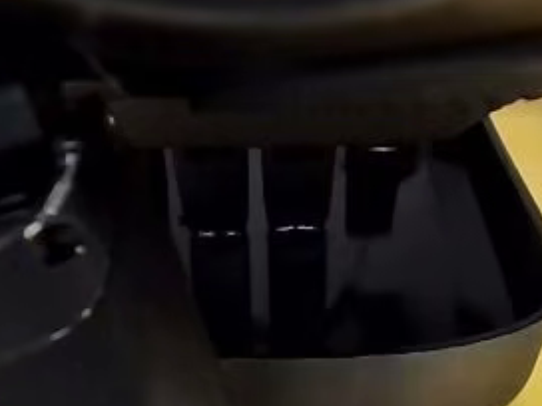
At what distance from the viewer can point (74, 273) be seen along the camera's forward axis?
56 millimetres

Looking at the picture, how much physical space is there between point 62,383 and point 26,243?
0.015m

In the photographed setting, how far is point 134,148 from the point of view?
0.230 feet

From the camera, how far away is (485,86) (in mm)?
70

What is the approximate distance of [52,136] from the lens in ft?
0.190

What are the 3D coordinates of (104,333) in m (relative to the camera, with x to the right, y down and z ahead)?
(-0.017, 0.013, 0.058)

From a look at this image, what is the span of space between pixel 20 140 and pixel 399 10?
36 millimetres

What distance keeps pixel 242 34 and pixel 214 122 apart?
0.017 meters

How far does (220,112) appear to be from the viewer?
72 millimetres

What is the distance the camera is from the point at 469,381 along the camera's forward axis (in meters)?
0.124

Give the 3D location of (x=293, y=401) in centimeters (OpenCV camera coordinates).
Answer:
(0.5, 3.9, 11.3)

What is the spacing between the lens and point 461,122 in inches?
3.23

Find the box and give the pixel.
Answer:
(461, 317)

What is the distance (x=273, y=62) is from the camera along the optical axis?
63 mm
